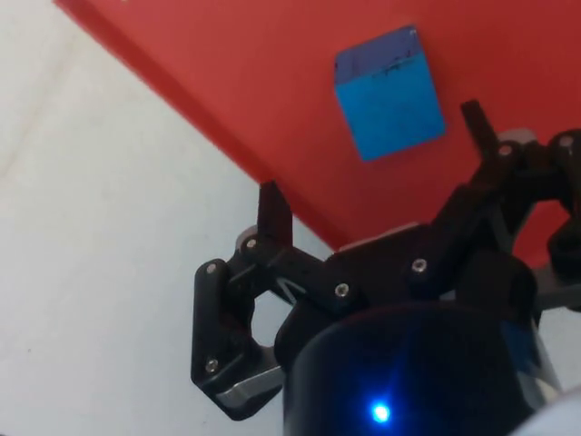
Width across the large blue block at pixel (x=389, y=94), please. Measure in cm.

About 4.9 cm.

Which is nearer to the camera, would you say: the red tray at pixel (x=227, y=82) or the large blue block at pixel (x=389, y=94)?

The large blue block.

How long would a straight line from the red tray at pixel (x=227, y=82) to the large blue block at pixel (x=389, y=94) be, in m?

About 0.111 m.

